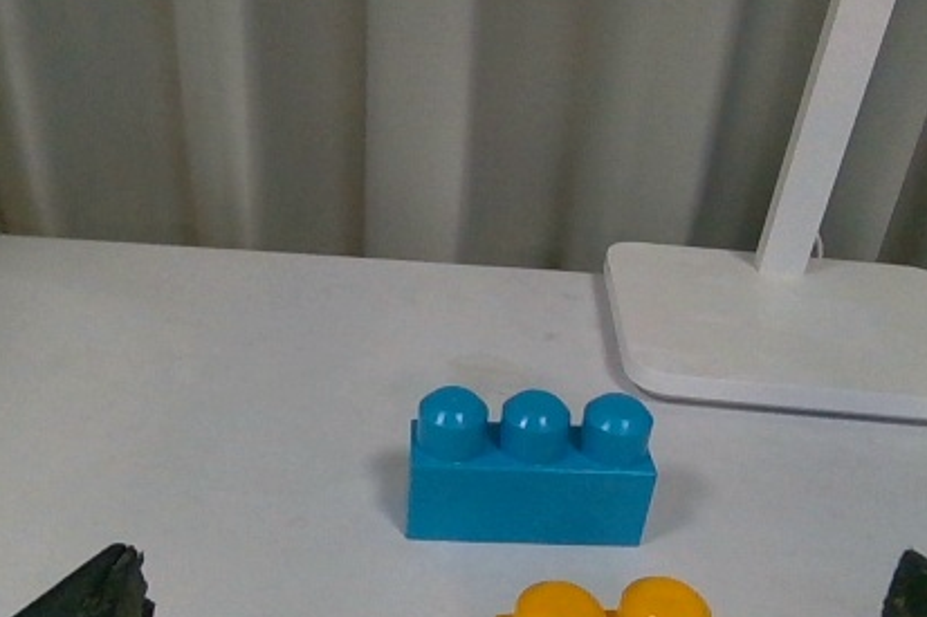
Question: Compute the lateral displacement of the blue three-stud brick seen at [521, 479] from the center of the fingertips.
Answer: right: 0.029 metres

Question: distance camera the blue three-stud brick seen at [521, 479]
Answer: ~0.354 metres

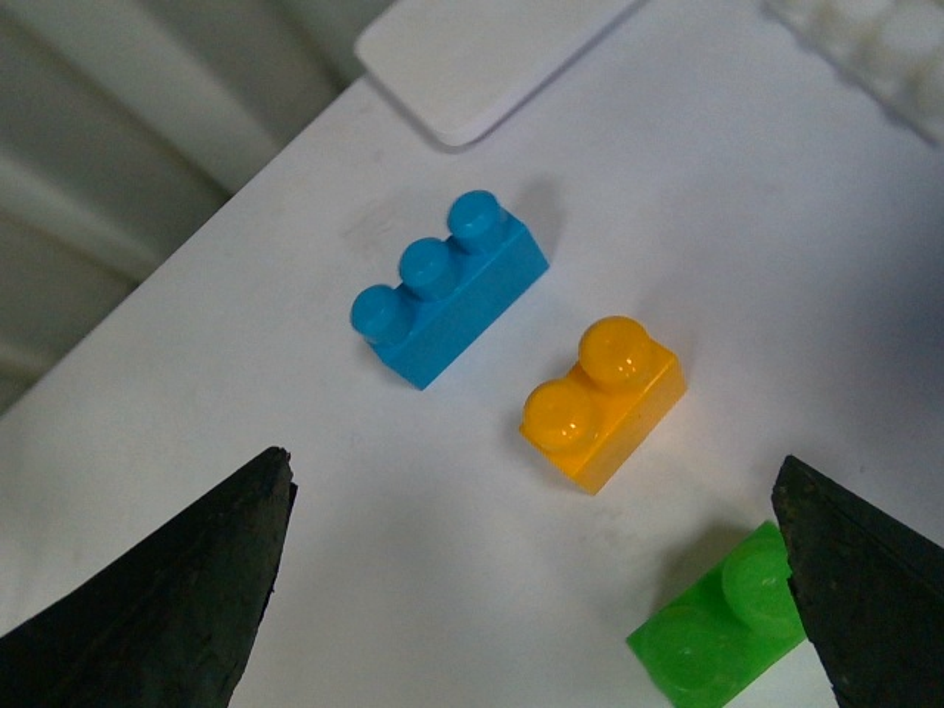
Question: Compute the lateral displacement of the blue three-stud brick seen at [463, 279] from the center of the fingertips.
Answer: left: 0.014 metres

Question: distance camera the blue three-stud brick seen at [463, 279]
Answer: ~0.293 metres

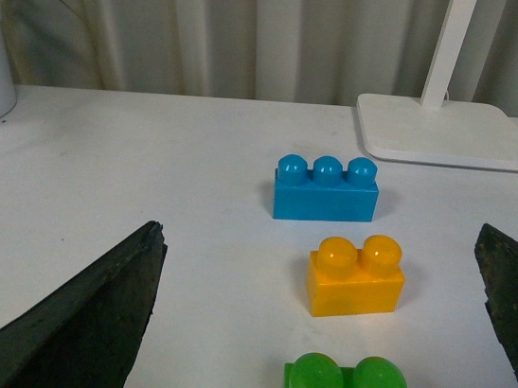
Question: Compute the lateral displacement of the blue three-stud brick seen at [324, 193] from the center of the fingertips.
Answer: right: 0.031 metres

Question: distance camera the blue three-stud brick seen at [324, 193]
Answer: ~0.354 metres

